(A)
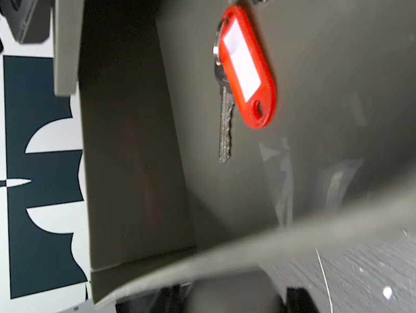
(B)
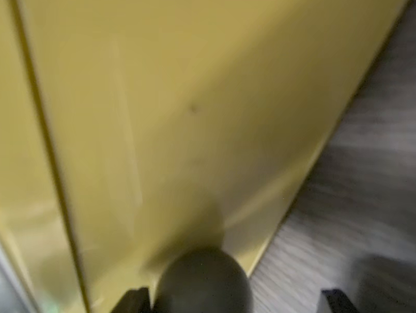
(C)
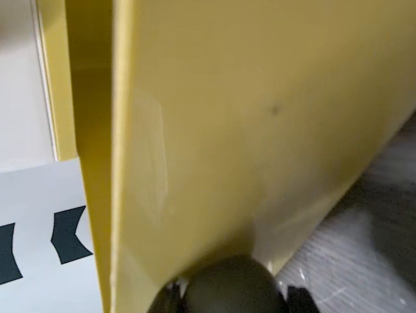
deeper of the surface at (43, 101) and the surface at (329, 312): surface at (43, 101)
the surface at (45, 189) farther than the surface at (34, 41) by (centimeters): 56.2
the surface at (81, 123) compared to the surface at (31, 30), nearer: surface at (31, 30)
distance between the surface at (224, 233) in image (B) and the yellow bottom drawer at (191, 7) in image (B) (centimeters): 6.6
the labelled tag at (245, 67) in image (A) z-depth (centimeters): 11.7
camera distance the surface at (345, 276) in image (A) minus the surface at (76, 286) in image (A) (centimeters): -47.2
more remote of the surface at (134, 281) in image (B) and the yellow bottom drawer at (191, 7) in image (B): surface at (134, 281) in image (B)
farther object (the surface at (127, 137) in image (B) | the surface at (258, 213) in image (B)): surface at (258, 213) in image (B)
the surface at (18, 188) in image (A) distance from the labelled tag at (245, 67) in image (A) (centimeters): 67.6
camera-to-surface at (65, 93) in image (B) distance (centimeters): 4.9
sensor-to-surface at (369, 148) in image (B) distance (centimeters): 7.4
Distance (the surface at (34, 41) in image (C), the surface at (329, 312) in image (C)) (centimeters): 15.1
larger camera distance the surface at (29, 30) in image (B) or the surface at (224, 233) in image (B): surface at (224, 233) in image (B)
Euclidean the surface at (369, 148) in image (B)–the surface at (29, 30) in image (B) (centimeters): 6.6
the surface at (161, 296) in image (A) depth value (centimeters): 9.5
